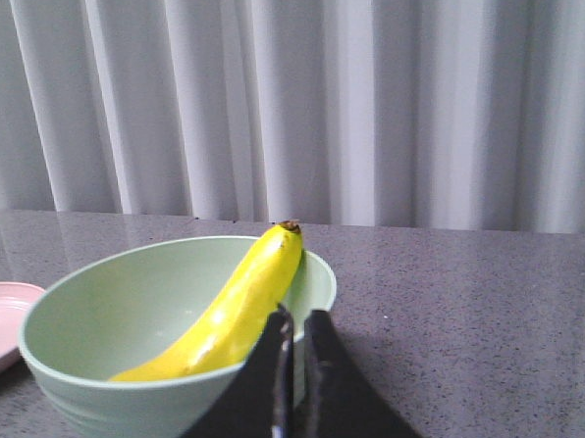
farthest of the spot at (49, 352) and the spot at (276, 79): The spot at (276, 79)
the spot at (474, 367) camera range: 37.3 cm
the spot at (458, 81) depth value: 61.1 cm
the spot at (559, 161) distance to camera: 60.8 cm
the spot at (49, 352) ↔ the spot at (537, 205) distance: 59.7 cm
